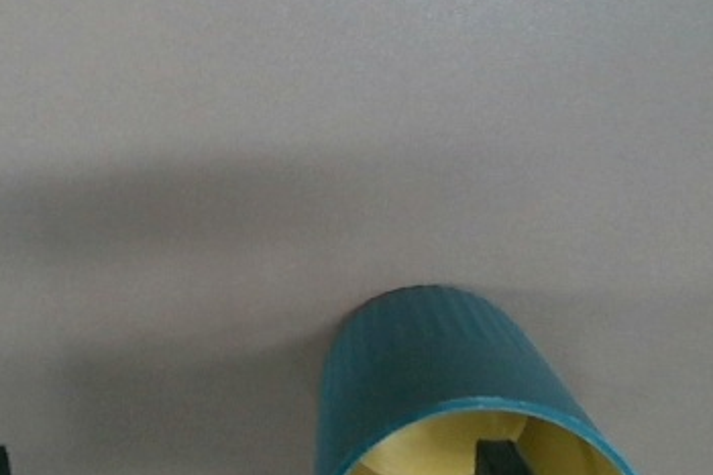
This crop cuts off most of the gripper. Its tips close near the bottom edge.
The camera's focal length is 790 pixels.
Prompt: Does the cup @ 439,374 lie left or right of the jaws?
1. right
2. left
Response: 1

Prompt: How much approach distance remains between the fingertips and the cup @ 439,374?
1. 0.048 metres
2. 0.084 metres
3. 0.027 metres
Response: 3

